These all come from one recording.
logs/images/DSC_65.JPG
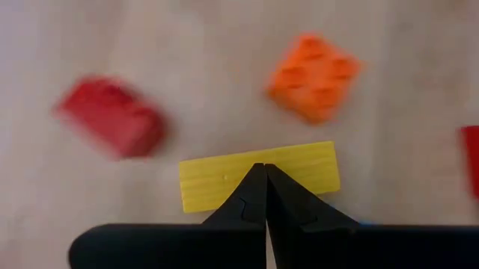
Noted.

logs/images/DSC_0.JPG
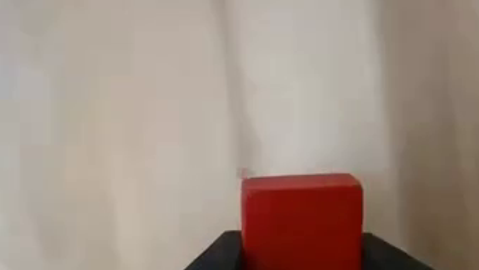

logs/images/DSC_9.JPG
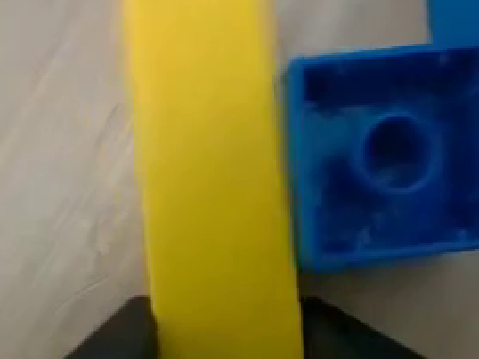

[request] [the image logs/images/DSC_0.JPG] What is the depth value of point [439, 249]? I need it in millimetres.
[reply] Roughly 125 mm from the viewpoint.
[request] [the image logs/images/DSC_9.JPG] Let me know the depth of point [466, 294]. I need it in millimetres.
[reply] About 105 mm from the camera.
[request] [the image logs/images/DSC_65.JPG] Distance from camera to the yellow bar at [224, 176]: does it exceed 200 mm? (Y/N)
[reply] N
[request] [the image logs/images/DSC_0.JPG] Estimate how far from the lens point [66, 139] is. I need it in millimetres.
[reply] Roughly 163 mm.
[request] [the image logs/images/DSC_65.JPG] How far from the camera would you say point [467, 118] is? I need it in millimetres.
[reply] Depth: 117 mm.
